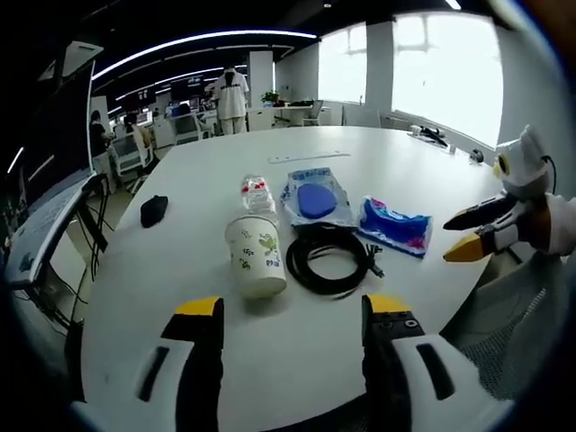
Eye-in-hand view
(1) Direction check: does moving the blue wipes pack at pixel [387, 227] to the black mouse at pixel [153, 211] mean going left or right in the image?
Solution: left
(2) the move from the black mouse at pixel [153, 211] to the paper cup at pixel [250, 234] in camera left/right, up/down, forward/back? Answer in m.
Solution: right 0.242 metres, down 0.029 metres, back 0.110 metres
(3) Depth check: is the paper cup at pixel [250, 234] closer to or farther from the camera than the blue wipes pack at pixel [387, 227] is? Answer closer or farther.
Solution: closer
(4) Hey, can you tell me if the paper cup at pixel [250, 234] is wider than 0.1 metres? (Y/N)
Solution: N
